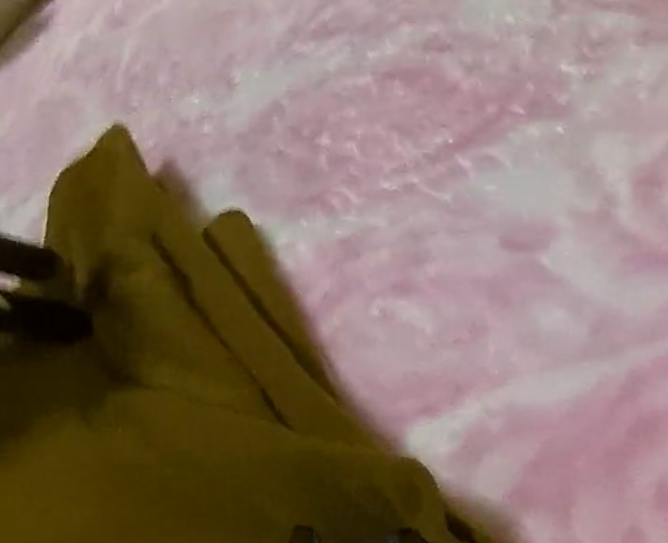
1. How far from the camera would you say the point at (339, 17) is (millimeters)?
372
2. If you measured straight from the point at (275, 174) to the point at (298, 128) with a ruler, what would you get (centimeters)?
2.9
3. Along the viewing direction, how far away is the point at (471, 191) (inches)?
10.4
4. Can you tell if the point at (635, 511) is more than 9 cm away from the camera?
Yes
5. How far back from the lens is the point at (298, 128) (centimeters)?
33.2
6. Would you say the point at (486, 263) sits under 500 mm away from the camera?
Yes
